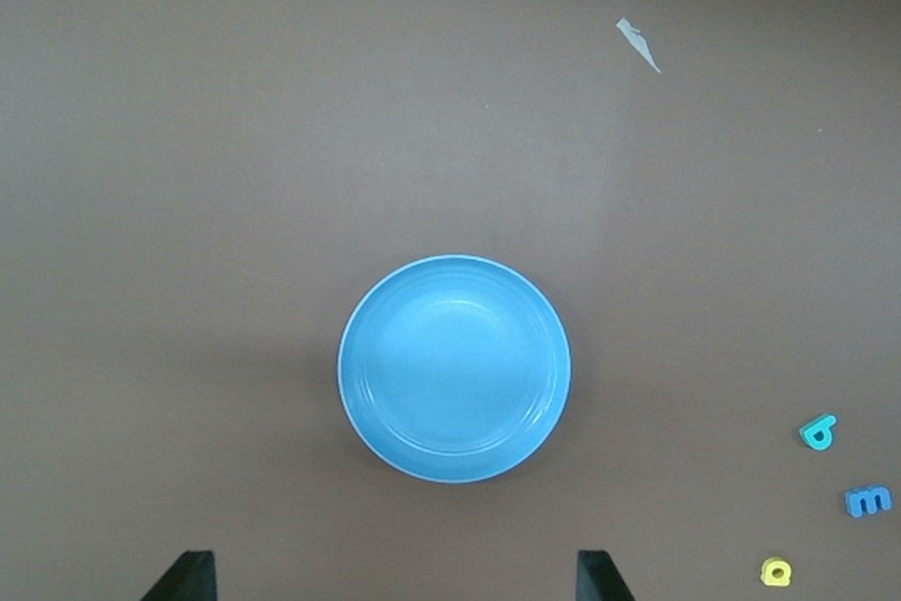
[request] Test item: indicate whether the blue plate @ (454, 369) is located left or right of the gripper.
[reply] Right.
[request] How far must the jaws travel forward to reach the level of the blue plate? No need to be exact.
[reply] Roughly 0.38 meters.
